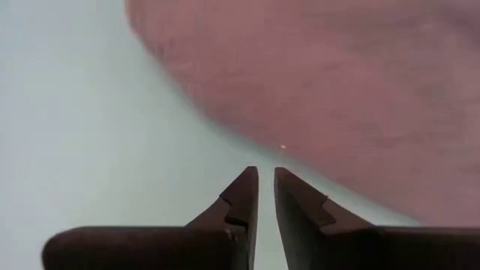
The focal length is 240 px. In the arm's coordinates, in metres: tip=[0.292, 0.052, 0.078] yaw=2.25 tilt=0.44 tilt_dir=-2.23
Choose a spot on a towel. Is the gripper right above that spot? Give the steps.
Towel: pixel (338, 82)
Going straight down, the gripper lands at: (265, 166)
Error right in the image ≈ 0.056 m
Error up in the image ≈ 0.065 m
Image right, in the arm's axes = (cos(yaw), sin(yaw)) = (cos(2.25), sin(2.25)) = (-0.628, 0.778)
Image up, in the arm's axes = (-sin(yaw), cos(yaw)) = (-0.778, -0.628)
Move = error right · image right + error up · image up = 0.056 · (-0.628, 0.778) + 0.065 · (-0.778, -0.628) = (-0.086, 0.003) m
New position = tip + move = (0.292, 0.052) + (-0.086, 0.003) = (0.206, 0.055) m
Length of the move = √((-0.086)² + 0.003²) = 0.086 m
Lined up (within 0.02 m)? 0.086 ≥ 0.02, so no
